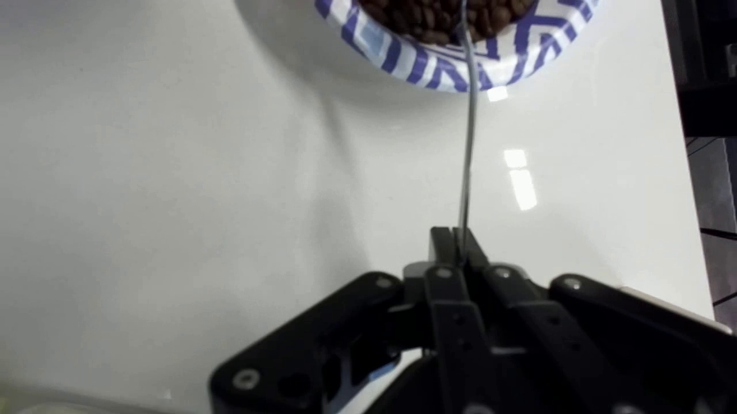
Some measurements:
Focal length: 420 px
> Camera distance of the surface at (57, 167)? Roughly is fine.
The depth is 177 mm.
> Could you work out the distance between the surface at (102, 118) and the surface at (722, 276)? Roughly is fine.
That's roughly 1796 mm.
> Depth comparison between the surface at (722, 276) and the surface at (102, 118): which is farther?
Farther: the surface at (722, 276)
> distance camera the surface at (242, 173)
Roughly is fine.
195 mm.
